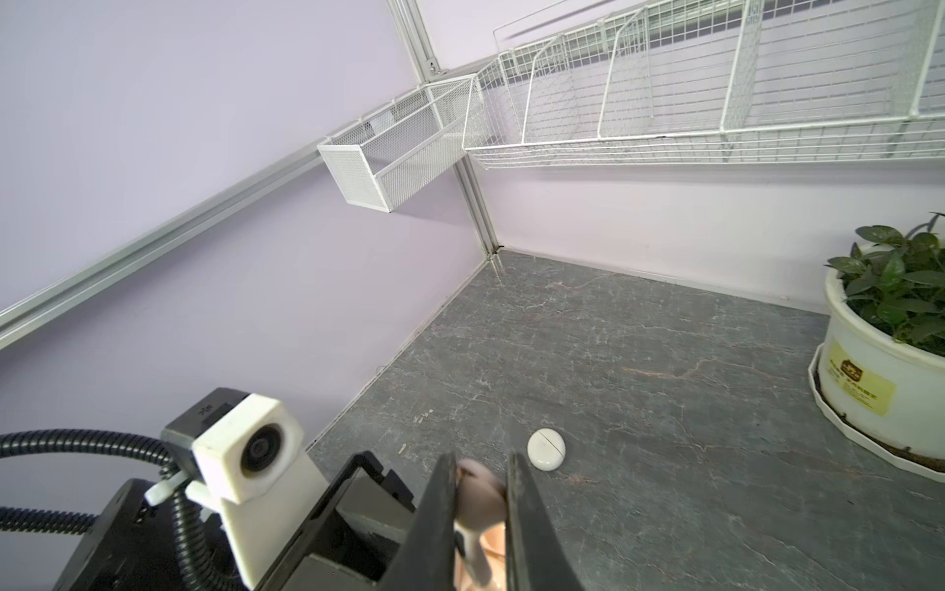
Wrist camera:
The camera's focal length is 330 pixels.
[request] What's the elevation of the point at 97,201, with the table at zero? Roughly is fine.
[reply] Its height is 0.44 metres.
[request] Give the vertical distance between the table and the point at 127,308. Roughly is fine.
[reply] It's 0.33 metres up.
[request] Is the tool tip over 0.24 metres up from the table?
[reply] yes
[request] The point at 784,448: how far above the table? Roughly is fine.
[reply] Its height is 0.00 metres.
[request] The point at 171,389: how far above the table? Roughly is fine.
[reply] Its height is 0.21 metres.
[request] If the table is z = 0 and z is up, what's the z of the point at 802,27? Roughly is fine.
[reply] It's 0.33 metres up.
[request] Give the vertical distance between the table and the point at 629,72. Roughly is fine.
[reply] It's 0.32 metres up.
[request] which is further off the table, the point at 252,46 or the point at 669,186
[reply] It's the point at 252,46.
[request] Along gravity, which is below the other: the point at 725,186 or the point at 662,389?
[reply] The point at 662,389 is lower.
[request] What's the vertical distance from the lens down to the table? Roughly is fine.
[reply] It's 0.45 metres up.
